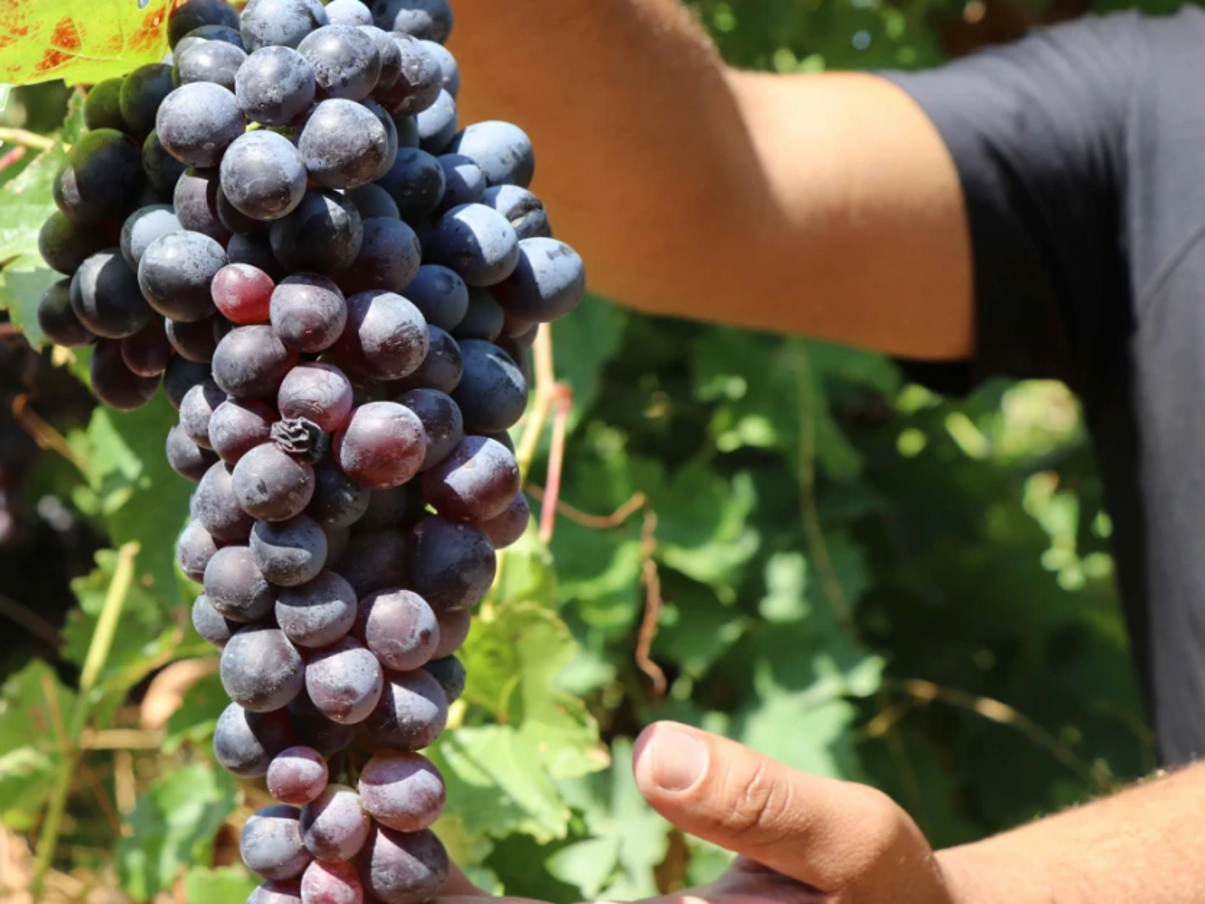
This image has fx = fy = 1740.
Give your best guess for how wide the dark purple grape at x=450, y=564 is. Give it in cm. approximately 2.0 centimetres
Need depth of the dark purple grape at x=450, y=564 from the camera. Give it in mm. approximately 391 millimetres
